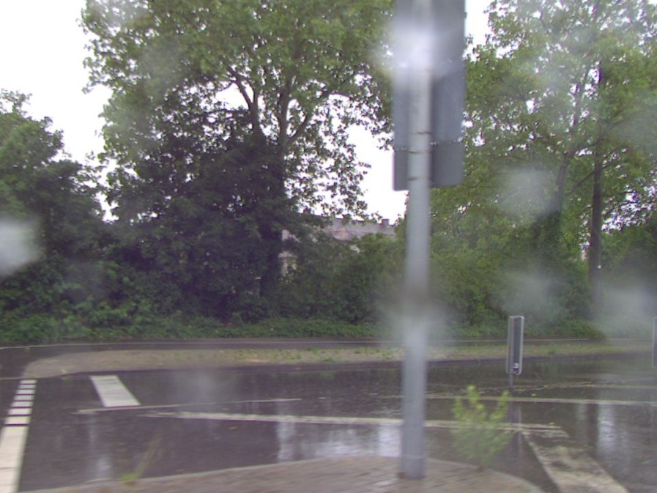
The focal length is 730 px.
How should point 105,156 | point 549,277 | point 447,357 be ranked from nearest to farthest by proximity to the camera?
point 447,357, point 105,156, point 549,277

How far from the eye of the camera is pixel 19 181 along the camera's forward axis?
1997 centimetres

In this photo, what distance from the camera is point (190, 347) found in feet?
59.4

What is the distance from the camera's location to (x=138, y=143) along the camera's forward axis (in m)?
21.6

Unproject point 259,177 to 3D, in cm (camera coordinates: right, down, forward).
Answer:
(-215, -205, 2262)

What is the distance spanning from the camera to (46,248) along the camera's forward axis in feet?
73.6

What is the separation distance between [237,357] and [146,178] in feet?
28.1

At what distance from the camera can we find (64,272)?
2207cm

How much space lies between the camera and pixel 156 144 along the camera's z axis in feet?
72.4

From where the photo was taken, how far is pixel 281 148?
2320cm

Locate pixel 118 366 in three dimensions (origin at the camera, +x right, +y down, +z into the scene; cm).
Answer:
(-419, 231, 1404)

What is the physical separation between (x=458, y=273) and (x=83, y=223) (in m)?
14.5

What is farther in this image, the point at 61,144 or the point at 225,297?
the point at 225,297

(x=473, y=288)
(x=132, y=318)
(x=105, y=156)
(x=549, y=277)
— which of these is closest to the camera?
(x=132, y=318)

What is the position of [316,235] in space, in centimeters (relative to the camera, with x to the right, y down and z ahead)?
(-50, -38, 2717)

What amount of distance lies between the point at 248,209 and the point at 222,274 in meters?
2.34

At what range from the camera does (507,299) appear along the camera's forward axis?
1192 inches

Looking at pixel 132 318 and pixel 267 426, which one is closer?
pixel 132 318

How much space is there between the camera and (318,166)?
25.5 meters

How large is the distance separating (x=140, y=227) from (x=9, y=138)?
5063 mm

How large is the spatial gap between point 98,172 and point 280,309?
7960 millimetres

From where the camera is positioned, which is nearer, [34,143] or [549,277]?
[34,143]

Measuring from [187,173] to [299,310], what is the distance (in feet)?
19.6
